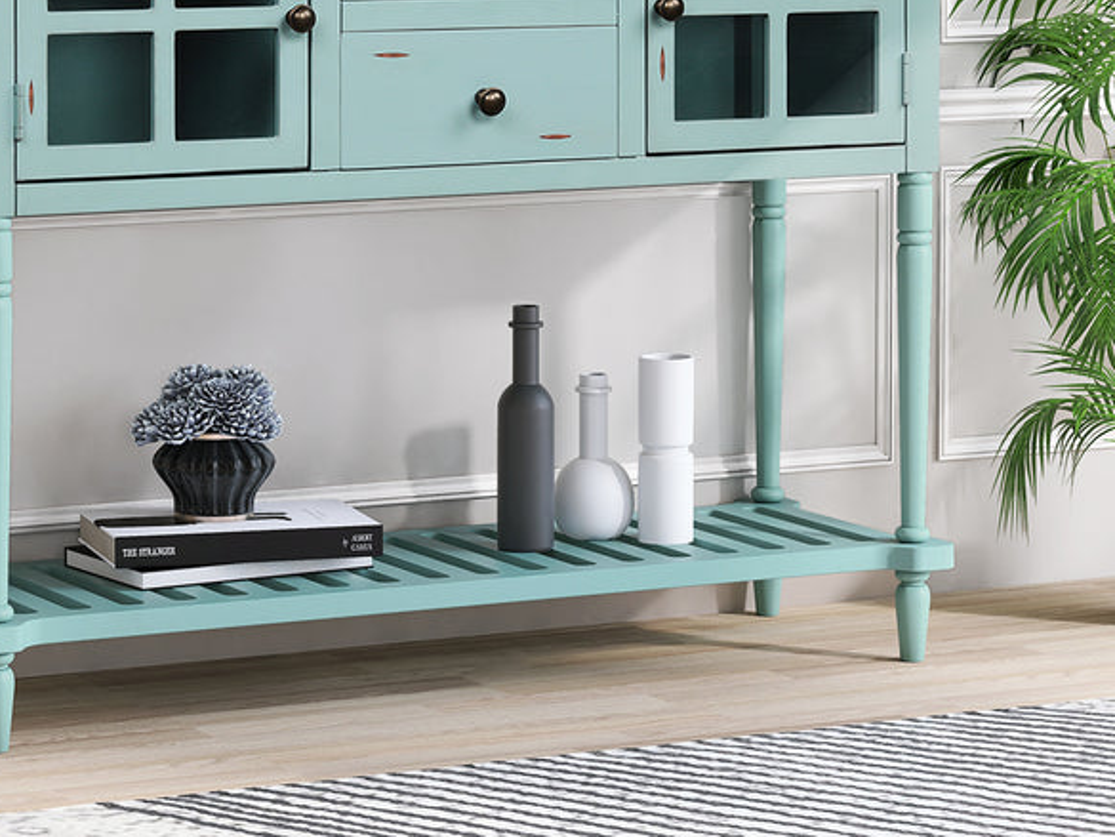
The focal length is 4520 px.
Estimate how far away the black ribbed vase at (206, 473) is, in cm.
578.7
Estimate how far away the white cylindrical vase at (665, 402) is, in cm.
616.4
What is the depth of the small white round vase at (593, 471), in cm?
609.9
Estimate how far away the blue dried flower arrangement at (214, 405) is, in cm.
578.7
